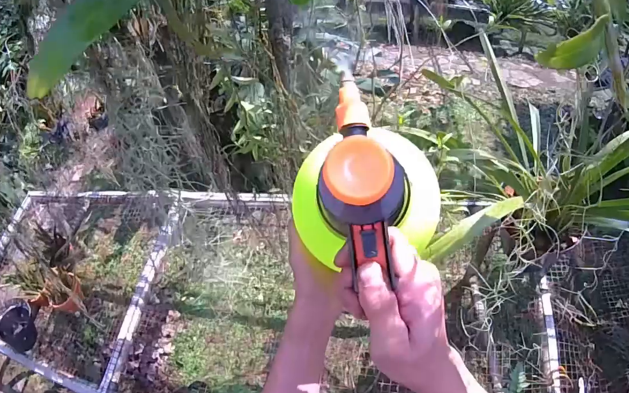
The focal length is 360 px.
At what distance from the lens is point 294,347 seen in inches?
14.52

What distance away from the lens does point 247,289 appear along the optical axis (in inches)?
71.64

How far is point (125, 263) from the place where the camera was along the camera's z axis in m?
2.009

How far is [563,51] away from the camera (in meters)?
0.105

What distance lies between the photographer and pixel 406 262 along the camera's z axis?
217 mm

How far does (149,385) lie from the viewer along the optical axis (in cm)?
142.5

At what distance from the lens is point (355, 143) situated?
0.160 meters

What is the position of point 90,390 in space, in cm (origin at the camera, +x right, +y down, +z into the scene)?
(-76.5, 60.2, 87.4)

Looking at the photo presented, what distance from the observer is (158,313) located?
1702mm

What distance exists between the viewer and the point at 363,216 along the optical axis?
0.211m
